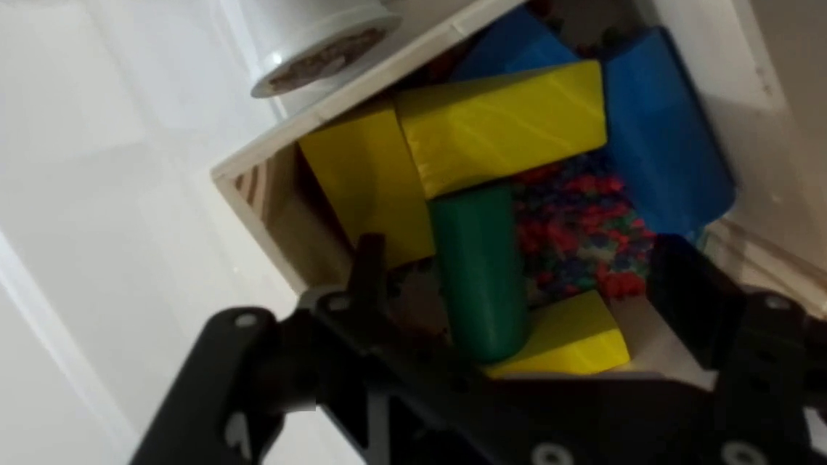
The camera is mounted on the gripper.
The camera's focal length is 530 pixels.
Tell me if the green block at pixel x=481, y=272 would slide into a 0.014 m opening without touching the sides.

no

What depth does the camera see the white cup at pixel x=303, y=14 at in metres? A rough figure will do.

approximately 0.14 m

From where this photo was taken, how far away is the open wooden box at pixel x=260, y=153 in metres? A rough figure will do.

approximately 0.13 m

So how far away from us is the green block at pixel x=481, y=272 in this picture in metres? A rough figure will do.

approximately 0.18 m

